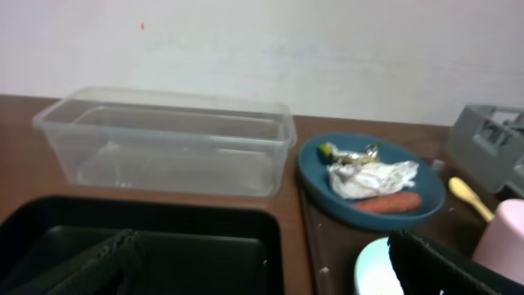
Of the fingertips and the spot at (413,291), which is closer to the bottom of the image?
the spot at (413,291)
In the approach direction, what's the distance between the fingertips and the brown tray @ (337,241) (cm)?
17.1
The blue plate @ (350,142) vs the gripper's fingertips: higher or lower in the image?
higher
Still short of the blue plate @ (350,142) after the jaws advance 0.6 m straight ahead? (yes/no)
no
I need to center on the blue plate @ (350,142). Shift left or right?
right
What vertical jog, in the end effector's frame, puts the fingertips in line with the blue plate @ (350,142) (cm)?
down: 12.6
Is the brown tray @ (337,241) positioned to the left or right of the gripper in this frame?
right
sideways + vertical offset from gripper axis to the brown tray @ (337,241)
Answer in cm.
right: 9.0 / down: 17.3
